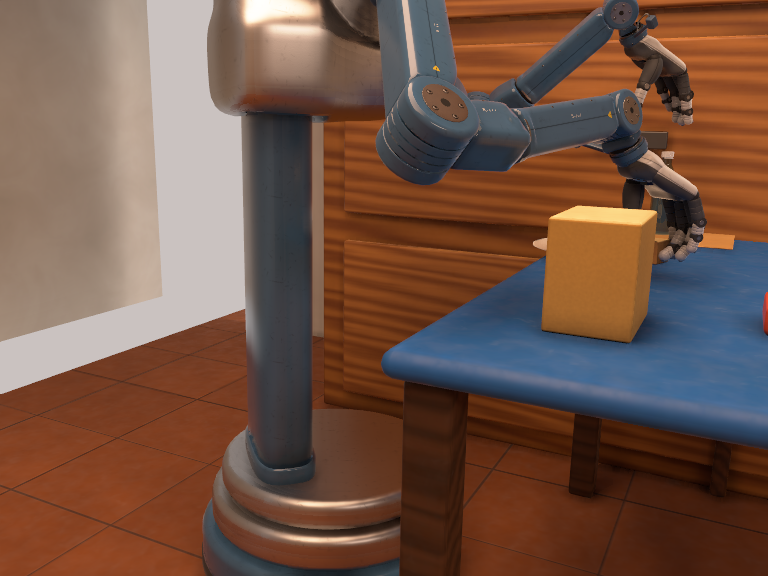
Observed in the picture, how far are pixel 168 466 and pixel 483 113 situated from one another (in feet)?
5.54

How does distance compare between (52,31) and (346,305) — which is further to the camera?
(52,31)

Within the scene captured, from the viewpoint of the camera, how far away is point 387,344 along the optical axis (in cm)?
254.7

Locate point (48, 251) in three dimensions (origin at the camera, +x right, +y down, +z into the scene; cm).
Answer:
(-170.8, -18.6, 363.6)

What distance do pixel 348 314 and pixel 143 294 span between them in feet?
6.93

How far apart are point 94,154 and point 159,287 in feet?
3.00

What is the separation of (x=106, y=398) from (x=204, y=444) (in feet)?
2.02

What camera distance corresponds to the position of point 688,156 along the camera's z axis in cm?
198.9

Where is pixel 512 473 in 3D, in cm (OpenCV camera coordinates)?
(40.1, 57.9, 223.1)

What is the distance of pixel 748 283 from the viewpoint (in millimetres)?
1325

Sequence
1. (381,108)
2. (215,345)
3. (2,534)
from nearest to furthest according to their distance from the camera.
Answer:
1. (381,108)
2. (2,534)
3. (215,345)

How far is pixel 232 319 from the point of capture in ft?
12.83

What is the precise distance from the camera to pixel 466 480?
2.18 m

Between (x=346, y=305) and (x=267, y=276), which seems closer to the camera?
(x=267, y=276)

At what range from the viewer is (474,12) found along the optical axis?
2.18 m

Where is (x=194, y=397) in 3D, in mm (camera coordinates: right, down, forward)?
(-742, 429, 2799)

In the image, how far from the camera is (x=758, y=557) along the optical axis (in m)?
1.81

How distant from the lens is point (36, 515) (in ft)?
6.39

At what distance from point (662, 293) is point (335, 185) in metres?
1.51

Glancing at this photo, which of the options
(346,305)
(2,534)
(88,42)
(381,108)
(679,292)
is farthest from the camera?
(88,42)

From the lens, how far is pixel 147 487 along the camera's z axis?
6.915 feet

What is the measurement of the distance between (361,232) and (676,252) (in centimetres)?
136.3
